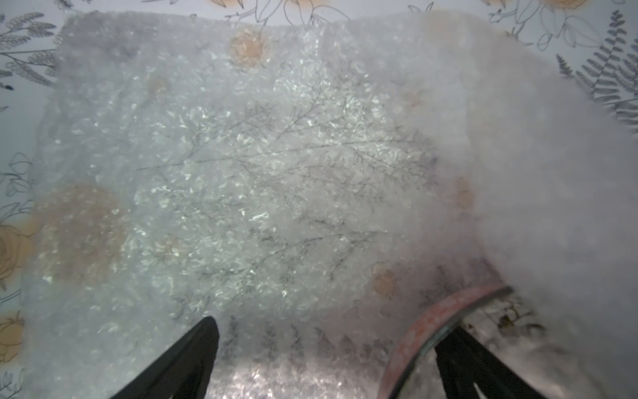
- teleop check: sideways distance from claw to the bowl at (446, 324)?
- 4 centimeters to the right
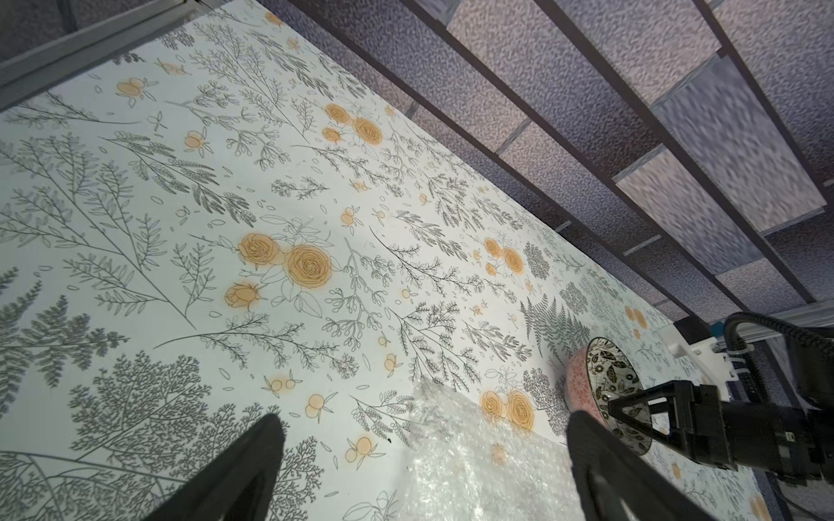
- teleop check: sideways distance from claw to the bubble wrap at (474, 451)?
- 5 centimeters to the right
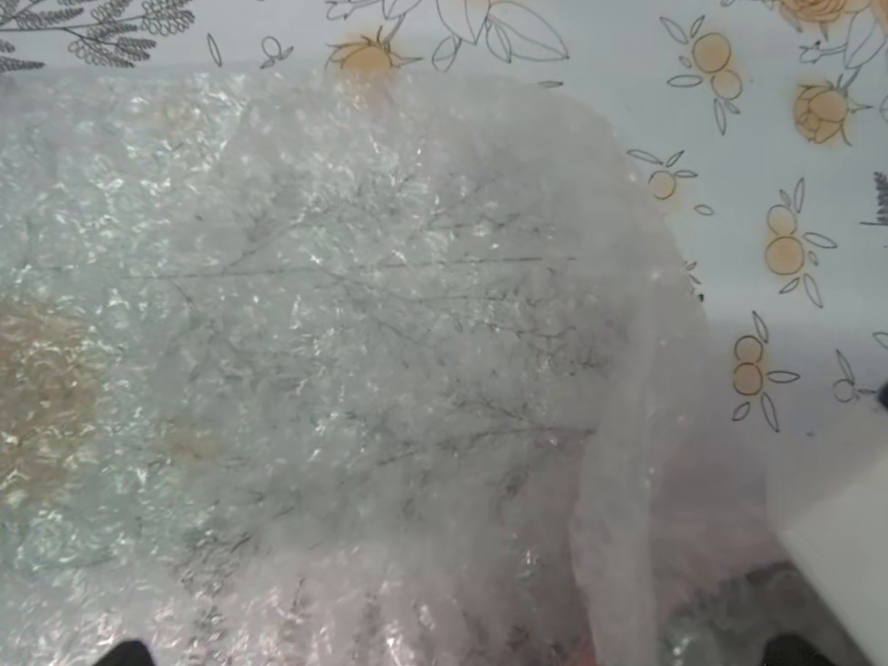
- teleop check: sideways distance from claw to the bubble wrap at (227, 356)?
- 6 centimeters to the left
